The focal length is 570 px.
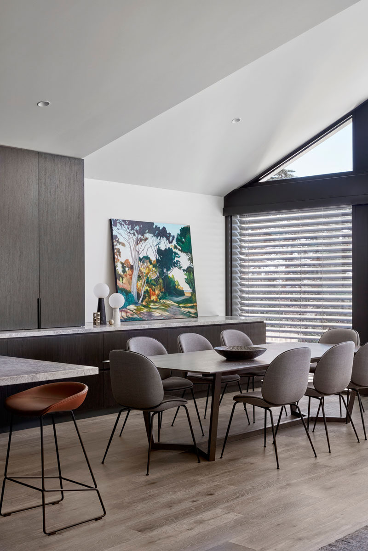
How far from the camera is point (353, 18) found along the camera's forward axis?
5.89 m

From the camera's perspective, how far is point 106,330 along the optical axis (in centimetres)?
599

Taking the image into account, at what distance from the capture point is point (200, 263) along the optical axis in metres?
8.39

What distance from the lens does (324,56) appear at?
251 inches

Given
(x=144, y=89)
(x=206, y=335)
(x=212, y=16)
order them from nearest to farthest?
(x=212, y=16) < (x=144, y=89) < (x=206, y=335)

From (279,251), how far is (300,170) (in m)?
1.21

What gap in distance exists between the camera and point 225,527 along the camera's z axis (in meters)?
3.09

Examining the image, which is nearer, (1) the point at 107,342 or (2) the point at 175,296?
(1) the point at 107,342

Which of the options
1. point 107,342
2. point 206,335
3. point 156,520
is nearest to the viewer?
point 156,520

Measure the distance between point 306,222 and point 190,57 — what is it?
13.0 feet

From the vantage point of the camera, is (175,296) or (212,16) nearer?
(212,16)

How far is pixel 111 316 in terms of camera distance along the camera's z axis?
703 centimetres

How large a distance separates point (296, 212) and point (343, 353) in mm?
3715

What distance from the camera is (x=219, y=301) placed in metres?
8.70

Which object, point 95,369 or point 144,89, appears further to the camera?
point 144,89

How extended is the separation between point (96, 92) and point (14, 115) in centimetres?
77

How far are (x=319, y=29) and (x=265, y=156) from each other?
2.36 meters

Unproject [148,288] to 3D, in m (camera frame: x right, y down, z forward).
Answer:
(-0.46, 0.17, 7.43)

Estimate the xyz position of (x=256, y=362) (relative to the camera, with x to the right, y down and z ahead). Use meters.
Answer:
(0.60, 0.72, 4.73)

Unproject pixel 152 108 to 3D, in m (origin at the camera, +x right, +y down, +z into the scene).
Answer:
(-0.29, -1.56, 5.32)

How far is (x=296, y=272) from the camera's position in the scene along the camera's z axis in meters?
8.13

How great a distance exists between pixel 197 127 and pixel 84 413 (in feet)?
11.6

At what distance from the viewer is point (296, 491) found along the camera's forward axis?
3666 mm
